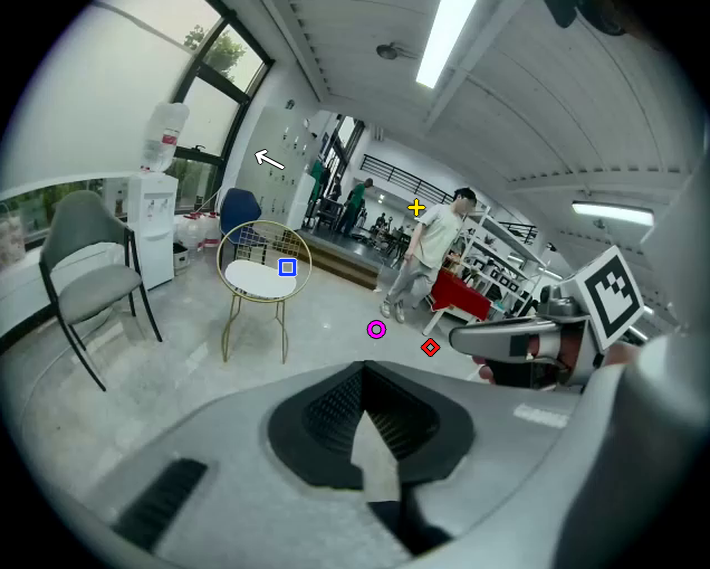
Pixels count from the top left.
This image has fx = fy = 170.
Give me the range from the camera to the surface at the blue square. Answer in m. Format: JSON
{"estimate_m": 2.16}

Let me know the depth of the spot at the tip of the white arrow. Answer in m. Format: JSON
{"estimate_m": 1.50}

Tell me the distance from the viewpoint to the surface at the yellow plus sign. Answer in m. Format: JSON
{"estimate_m": 4.98}

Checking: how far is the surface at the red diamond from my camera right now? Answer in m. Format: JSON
{"estimate_m": 1.81}

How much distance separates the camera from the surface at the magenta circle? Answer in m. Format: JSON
{"estimate_m": 1.74}

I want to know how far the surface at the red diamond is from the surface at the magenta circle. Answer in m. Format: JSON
{"estimate_m": 0.70}

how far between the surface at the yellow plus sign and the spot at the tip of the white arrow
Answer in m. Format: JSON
{"estimate_m": 4.80}

